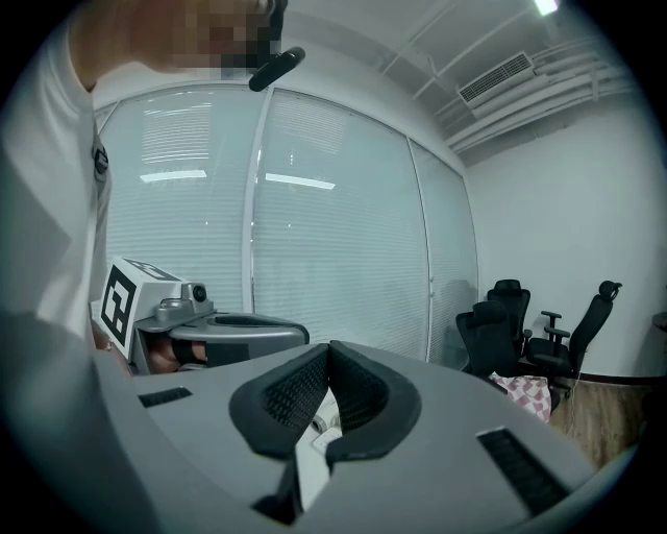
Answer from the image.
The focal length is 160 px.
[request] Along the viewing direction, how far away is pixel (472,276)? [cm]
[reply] 138.9
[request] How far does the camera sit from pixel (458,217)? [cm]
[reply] 130.7
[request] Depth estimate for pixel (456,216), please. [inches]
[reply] 51.1
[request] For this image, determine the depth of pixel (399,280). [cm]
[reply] 88.6
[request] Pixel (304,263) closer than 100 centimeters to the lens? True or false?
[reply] true
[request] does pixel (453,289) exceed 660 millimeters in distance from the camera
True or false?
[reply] true
